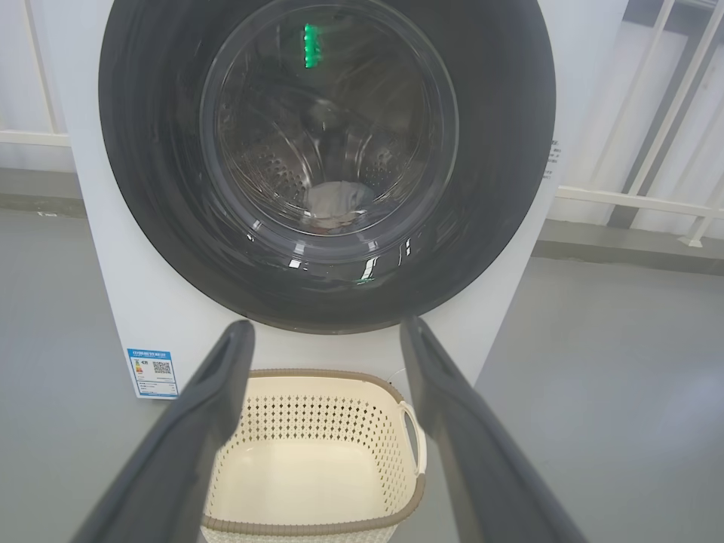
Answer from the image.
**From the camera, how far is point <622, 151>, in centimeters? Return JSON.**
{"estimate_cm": 124}

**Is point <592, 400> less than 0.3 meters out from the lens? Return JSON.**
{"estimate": false}

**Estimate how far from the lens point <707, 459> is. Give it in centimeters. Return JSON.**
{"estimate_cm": 65}

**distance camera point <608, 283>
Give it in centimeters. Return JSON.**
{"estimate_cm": 118}

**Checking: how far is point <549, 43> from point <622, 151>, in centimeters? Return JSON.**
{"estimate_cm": 115}

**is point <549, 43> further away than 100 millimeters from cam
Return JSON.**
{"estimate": true}

